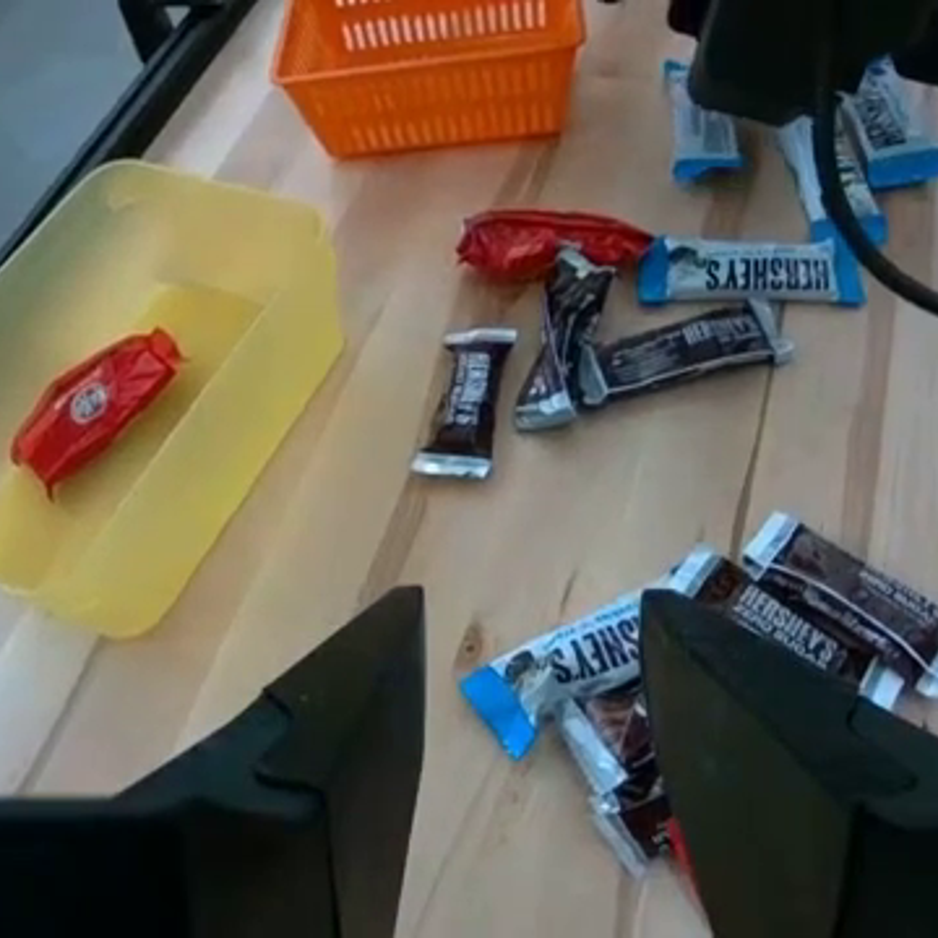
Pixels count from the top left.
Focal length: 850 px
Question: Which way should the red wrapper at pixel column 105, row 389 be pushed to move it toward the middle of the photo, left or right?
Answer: Right

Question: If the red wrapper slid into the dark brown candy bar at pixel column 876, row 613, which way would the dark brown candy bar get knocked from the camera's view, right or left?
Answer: Right

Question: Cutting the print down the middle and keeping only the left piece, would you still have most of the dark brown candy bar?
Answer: No

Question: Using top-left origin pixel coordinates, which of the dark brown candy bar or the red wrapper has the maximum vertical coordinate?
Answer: The dark brown candy bar

